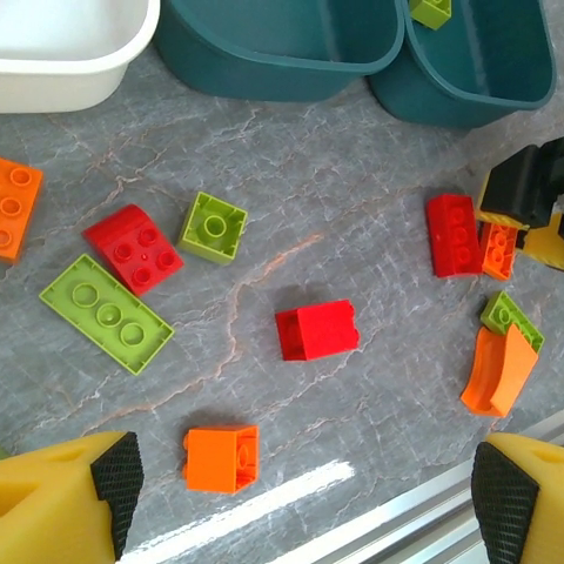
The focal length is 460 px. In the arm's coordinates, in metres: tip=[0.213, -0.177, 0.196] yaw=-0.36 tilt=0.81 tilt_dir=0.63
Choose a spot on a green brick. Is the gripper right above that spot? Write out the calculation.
Green brick: pixel (86, 294)
Going straight down, the gripper lands at: (140, 406)
Offset right in the picture ≈ -0.033 m
Offset up in the picture ≈ 0.059 m
Picture right, in the arm's axes = (cos(yaw), sin(yaw)) = (cos(-0.36), sin(-0.36)) = (0.936, -0.352)
Picture up, in the arm's axes = (-sin(yaw), cos(yaw)) = (0.352, 0.936)
Move = offset right × picture right + offset up × picture up = -0.033 × (0.936, -0.352) + 0.059 × (0.352, 0.936) = (-0.010, 0.067) m
New position = tip + move = (0.213, -0.177) + (-0.010, 0.067) = (0.203, -0.110) m
Distance to move = √((-0.010)² + 0.067²) = 0.068 m
Lined up (within 0.02 m)? 0.068 ≥ 0.02, so no
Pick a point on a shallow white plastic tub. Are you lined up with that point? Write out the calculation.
Shallow white plastic tub: pixel (67, 67)
Going straight down, the gripper lands at: (140, 406)
Offset right in the picture ≈ -0.052 m
Offset up in the picture ≈ 0.150 m
Picture right, in the arm's axes = (cos(yaw), sin(yaw)) = (cos(-0.36), sin(-0.36)) = (0.936, -0.352)
Picture up, in the arm's axes = (-sin(yaw), cos(yaw)) = (0.352, 0.936)
Move = offset right × picture right + offset up × picture up = -0.052 × (0.936, -0.352) + 0.150 × (0.352, 0.936) = (0.004, 0.159) m
New position = tip + move = (0.213, -0.177) + (0.004, 0.159) = (0.217, -0.018) m
Distance to move = √(0.004² + 0.159²) = 0.159 m
Lined up (within 0.02 m)? 0.159 ≥ 0.02, so no
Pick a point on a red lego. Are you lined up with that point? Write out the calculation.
Red lego: pixel (313, 331)
Going straight down, the gripper lands at: (140, 406)
Offset right in the picture ≈ 0.091 m
Offset up in the picture ≈ 0.042 m
Picture right, in the arm's axes = (cos(yaw), sin(yaw)) = (cos(-0.36), sin(-0.36)) = (0.936, -0.352)
Picture up, in the arm's axes = (-sin(yaw), cos(yaw)) = (0.352, 0.936)
Move = offset right × picture right + offset up × picture up = 0.091 × (0.936, -0.352) + 0.042 × (0.352, 0.936) = (0.100, 0.007) m
New position = tip + move = (0.213, -0.177) + (0.100, 0.007) = (0.313, -0.170) m
Distance to move = √(0.100² + 0.007²) = 0.100 m
Lined up (within 0.02 m)? 0.100 ≥ 0.02, so no
